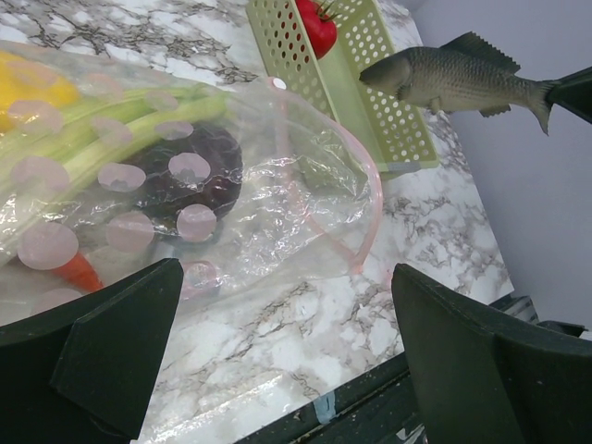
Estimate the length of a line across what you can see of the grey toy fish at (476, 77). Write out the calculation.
Physical size ~ 16.1 cm
Edges: (384, 59), (549, 91)
Size in pixels = sqrt((549 - 384)**2 + (91 - 59)**2) = 168 px
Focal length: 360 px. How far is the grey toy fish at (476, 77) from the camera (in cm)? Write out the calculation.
Distance = focal length * physical size / size in pixels = 360 * 16.1 / 168 = 34.5 cm
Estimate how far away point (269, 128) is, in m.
0.305
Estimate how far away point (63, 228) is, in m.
0.191
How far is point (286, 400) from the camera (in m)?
0.344
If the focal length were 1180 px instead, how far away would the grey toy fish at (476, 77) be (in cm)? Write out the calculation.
Distance = focal length * physical size / size in pixels = 1180 * 16.1 / 168 = 113.1 cm
